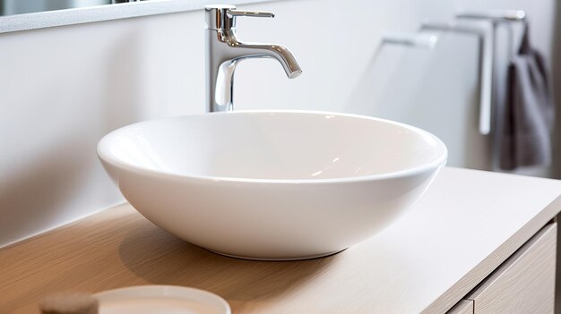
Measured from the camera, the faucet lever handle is 1.9 m away.
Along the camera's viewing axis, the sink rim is 1.6 m out.
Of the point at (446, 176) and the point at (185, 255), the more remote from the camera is the point at (446, 176).
